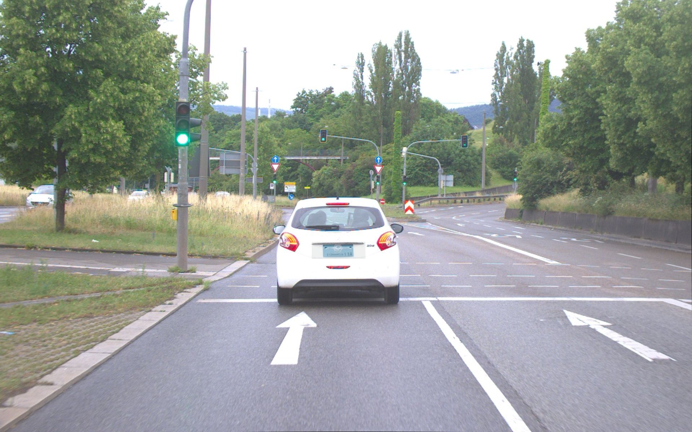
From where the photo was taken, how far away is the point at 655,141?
162 feet

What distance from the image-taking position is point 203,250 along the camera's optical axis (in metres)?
27.1

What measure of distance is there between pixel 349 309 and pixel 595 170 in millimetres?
51126

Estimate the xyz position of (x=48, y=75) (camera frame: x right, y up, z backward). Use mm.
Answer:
(-7172, 3295, -29960)

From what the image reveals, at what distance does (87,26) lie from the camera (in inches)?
1205

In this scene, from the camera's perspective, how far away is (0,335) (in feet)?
40.5

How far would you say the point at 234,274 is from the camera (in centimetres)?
2229

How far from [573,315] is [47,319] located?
20.2 feet

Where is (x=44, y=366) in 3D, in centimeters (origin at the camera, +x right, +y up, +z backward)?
(-246, -127, -1013)

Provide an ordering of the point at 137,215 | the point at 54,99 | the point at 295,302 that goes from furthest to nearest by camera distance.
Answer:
the point at 137,215
the point at 54,99
the point at 295,302

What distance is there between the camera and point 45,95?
99.5 ft

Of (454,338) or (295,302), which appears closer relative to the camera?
(454,338)

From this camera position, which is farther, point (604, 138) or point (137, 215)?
point (604, 138)

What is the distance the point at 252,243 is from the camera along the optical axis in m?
30.4

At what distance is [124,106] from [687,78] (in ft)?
63.7

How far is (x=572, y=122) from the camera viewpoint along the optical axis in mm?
61047

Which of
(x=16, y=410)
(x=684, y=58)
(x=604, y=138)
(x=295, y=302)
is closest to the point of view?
(x=16, y=410)

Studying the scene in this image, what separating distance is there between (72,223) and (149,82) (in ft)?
14.0

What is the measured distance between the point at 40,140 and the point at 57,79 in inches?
64.0

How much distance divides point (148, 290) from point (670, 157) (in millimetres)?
36357

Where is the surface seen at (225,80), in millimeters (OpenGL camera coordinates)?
(-4848, 5365, -50650)

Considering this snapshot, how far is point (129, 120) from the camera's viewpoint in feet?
98.9
